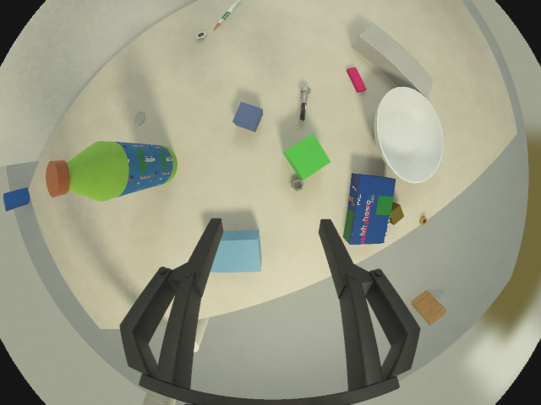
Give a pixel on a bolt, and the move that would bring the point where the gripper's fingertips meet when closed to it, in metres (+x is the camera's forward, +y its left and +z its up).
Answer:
(303, 101), offset (0.104, -0.047, 0.161)

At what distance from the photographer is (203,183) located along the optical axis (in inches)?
10.78

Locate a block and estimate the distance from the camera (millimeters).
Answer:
(307, 157), 226 millimeters

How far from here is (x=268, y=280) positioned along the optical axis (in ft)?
1.023

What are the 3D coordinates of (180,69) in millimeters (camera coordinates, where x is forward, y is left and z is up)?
(231, 148, 220)

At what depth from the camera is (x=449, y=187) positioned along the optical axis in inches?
10.94

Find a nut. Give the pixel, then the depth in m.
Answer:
(301,185), 0.268 m

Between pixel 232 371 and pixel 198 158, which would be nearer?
pixel 198 158

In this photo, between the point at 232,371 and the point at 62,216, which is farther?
the point at 232,371

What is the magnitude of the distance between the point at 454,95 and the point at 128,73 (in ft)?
2.268

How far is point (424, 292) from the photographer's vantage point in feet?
3.954

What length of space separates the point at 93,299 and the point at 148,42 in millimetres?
704

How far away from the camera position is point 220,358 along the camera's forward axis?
134.9cm

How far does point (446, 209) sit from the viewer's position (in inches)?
41.07

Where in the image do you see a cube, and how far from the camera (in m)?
(396,213), 0.261 m

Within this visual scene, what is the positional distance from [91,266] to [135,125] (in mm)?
387

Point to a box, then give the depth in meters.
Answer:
(368, 209), 0.253 meters

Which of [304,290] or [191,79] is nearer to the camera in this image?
[191,79]

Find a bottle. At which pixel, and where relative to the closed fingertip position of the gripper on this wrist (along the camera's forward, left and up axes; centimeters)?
(112, 170), offset (-0.6, 14.7, 4.7)

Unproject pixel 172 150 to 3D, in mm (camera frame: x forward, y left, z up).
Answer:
(260, 154, 81)

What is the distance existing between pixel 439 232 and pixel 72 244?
2089 mm

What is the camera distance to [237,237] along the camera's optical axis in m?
0.263

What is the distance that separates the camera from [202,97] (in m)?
0.244
